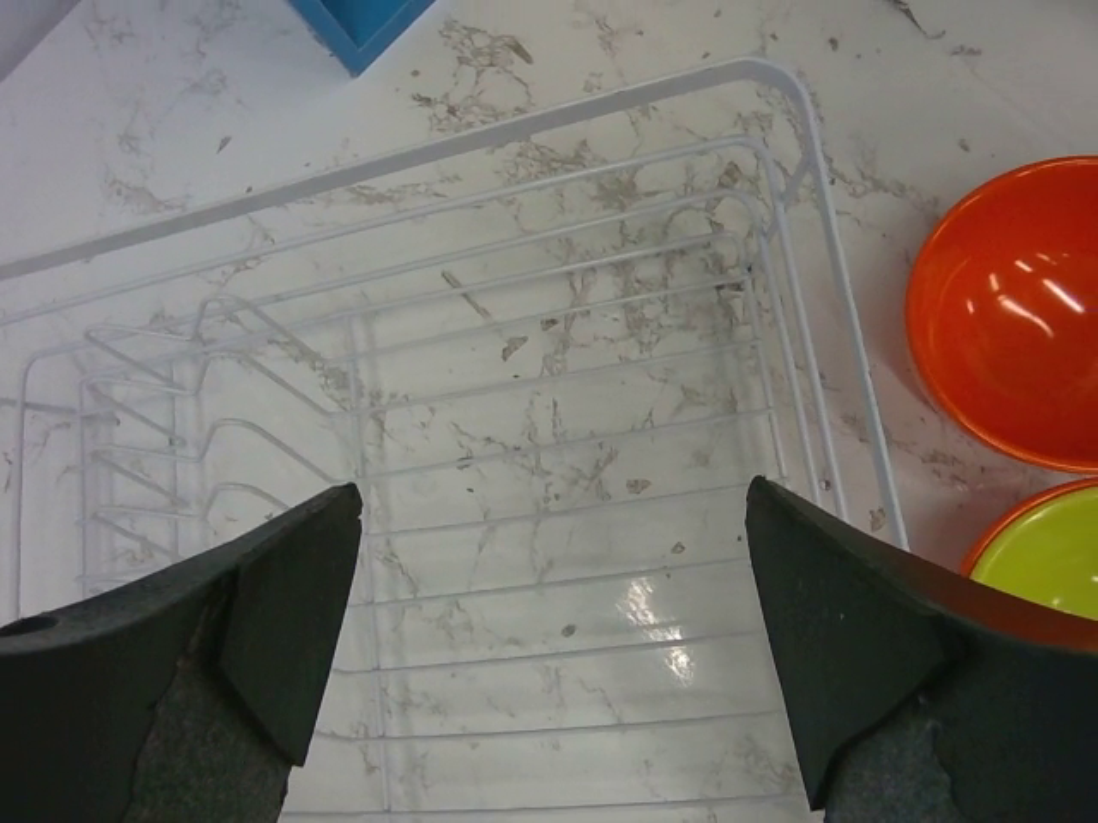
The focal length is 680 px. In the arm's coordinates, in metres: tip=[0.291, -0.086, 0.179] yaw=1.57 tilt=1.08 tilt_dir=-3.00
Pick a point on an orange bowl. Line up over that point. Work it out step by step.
Orange bowl: at (1004, 278)
Spot straight below the gripper: (655, 519)
Gap right in the picture: about 0.145 m
Gap up in the picture: about 0.091 m
Picture right, in the arm's axes = (cos(yaw), sin(yaw)) = (cos(1.57), sin(1.57)) = (0.001, 1.000)
Picture up, in the arm's axes = (-sin(yaw), cos(yaw)) = (-1.000, 0.001)
Move = gap right * picture right + gap up * picture up = 0.145 * (0.001, 1.000) + 0.091 * (-1.000, 0.001) = (-0.091, 0.145) m
Goal = tip + move = (0.291, -0.086) + (-0.091, 0.145) = (0.200, 0.059) m
Distance to move = sqrt((-0.091)^2 + 0.145^2) = 0.171 m
Lined up to begin with (within 0.02 m)? 0.171 >= 0.02, so no
